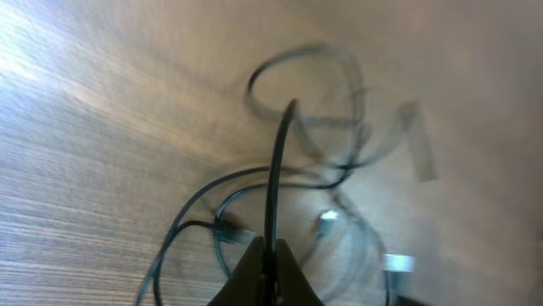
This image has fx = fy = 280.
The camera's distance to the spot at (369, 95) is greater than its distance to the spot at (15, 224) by 105 mm.
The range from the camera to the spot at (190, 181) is 193 mm.
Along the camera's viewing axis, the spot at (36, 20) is 147 mm out.
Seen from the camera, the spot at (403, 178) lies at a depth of 293 mm.
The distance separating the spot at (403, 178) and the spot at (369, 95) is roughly 100 mm.
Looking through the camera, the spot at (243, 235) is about 217 mm away.
